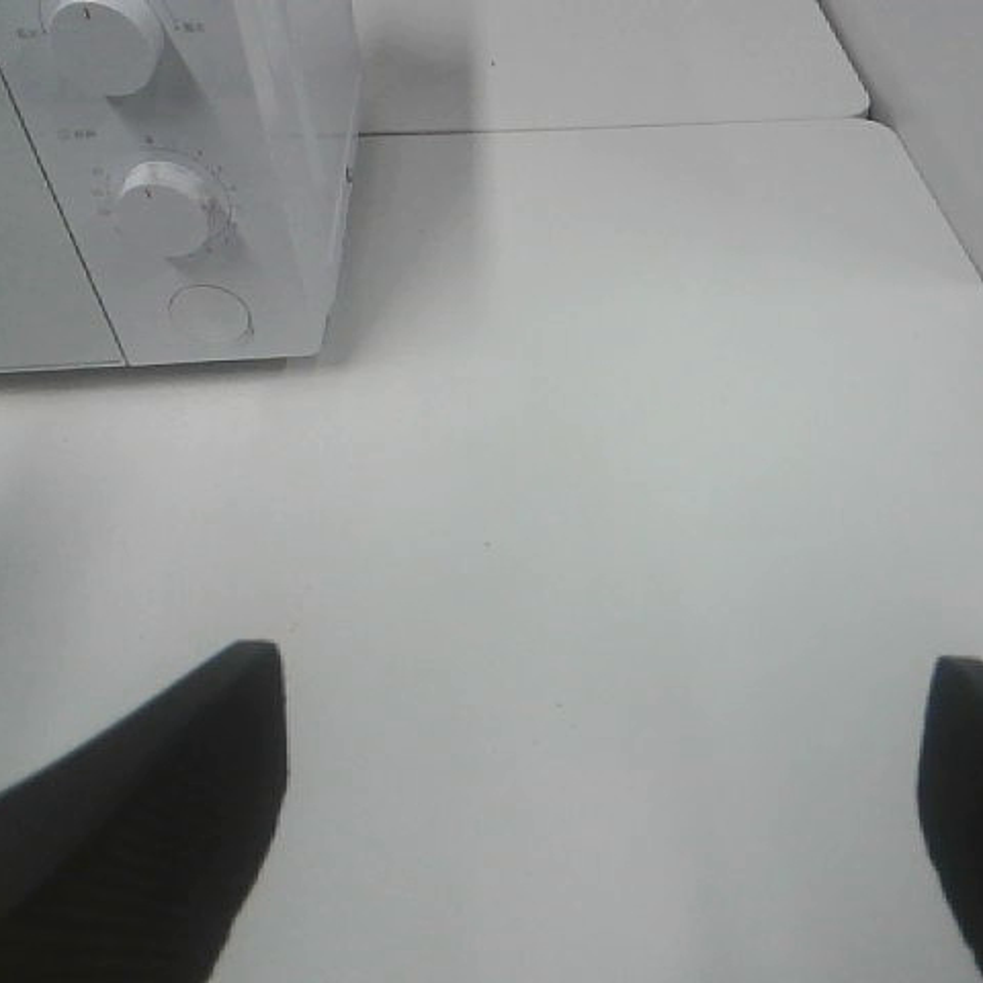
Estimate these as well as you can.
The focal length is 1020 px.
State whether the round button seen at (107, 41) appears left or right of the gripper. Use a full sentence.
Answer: With the gripper as reference, the round button seen at (107, 41) sits to the left.
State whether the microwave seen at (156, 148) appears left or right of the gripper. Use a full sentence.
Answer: With the gripper as reference, the microwave seen at (156, 148) sits to the left.
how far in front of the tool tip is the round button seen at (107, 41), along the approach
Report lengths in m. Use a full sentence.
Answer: Depth-wise, along the approach, the round button seen at (107, 41) lies in front of the fingers by 0.304 meters.
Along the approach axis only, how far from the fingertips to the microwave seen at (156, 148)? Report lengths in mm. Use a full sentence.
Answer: The along-axis distance from the fingertips to the microwave seen at (156, 148) works out to 339 millimeters.
